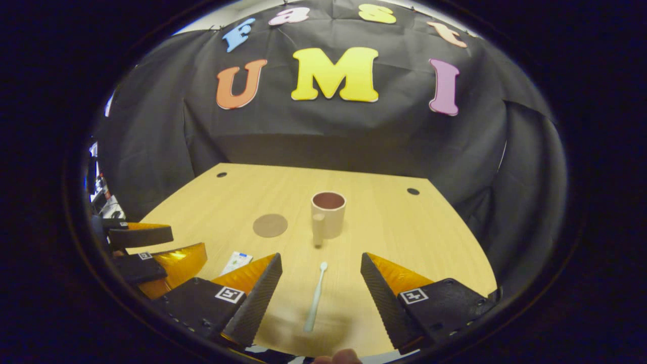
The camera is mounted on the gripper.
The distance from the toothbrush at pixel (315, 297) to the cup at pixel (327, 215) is 0.19 meters.
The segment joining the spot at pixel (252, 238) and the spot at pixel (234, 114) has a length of 0.64 meters.
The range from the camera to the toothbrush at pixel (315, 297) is 0.22 meters.
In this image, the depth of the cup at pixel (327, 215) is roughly 0.32 meters.
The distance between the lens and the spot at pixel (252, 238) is 0.35 meters.
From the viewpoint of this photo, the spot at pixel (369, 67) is 0.44 meters away.
